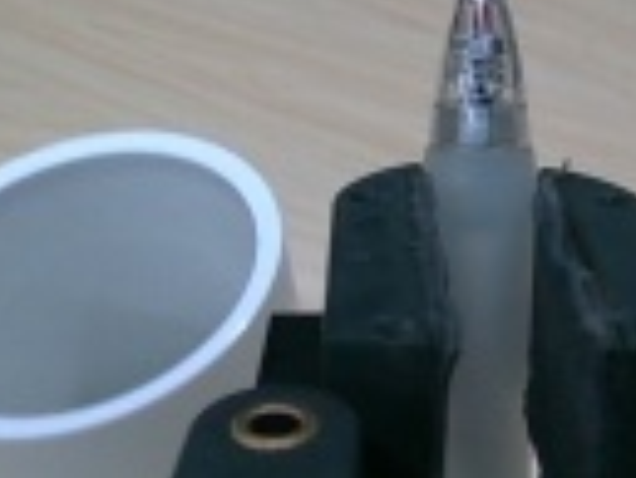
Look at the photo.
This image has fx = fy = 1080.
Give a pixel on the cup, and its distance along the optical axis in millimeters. column 81, row 337, 278mm
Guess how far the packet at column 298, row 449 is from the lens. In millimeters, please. Not in the image.
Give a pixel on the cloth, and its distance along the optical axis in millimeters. Not found.
